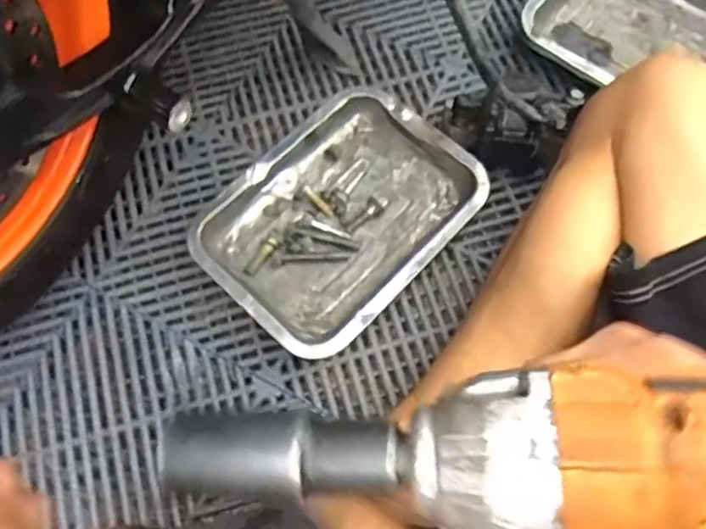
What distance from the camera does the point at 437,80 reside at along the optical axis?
2.228 ft

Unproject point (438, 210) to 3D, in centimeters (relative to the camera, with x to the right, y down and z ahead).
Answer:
(8.5, -5.3, 61.4)

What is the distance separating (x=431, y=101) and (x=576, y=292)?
29.4 cm

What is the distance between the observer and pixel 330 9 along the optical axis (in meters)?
0.72

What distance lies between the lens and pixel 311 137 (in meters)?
0.64

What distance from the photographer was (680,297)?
43.4 centimetres

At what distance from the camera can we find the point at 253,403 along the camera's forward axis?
1.804ft

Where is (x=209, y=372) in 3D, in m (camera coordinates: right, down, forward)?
(-0.130, 0.098, 0.560)

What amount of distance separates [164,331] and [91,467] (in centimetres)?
13.1

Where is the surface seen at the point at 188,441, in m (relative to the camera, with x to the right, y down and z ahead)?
(-0.055, 0.059, 0.207)

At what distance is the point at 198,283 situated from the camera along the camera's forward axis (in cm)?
58.9

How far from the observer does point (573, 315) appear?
461 mm

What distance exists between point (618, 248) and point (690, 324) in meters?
0.07

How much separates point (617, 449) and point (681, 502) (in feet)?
0.07

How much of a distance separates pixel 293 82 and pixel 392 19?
5.53 inches

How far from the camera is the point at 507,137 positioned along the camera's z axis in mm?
574

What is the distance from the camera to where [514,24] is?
70.6 centimetres

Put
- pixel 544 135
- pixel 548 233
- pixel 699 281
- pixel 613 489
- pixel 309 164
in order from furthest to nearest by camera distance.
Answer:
pixel 309 164
pixel 544 135
pixel 548 233
pixel 699 281
pixel 613 489

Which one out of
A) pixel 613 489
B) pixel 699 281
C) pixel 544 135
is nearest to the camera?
pixel 613 489

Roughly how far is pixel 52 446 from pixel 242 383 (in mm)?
171

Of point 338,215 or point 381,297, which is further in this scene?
point 338,215

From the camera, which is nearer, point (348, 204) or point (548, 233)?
point (548, 233)

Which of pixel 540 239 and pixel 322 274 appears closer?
pixel 540 239
